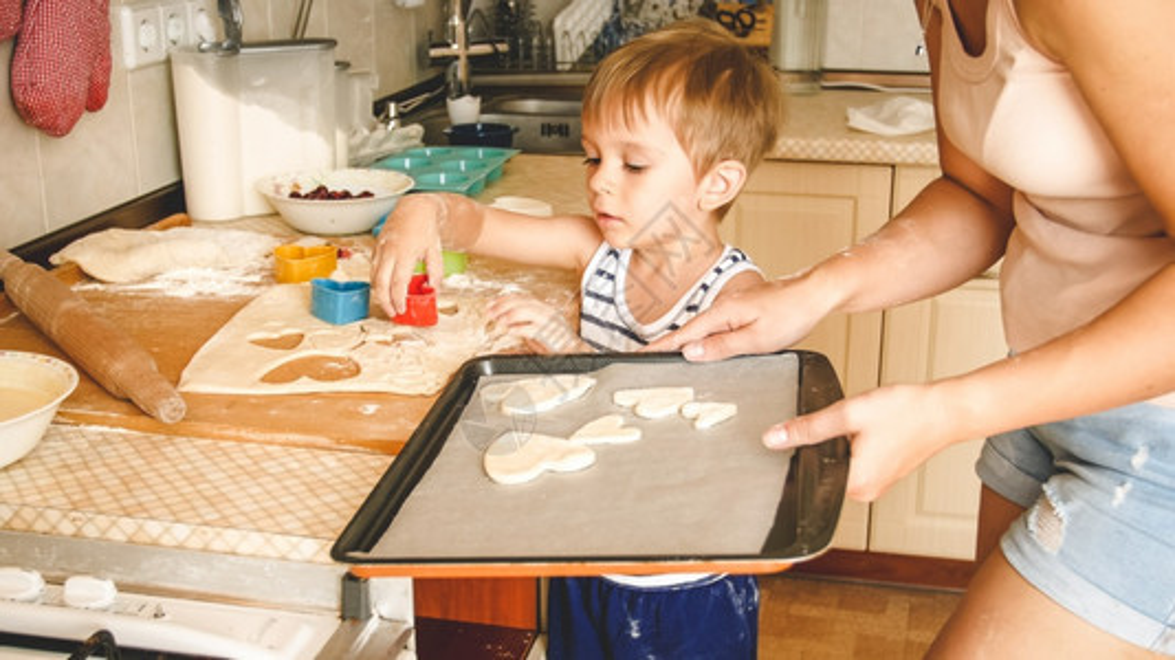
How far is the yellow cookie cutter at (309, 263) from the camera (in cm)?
148.0
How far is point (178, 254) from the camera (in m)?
1.499
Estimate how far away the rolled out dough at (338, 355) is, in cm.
124.1
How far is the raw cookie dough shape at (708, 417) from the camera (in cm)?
103.6
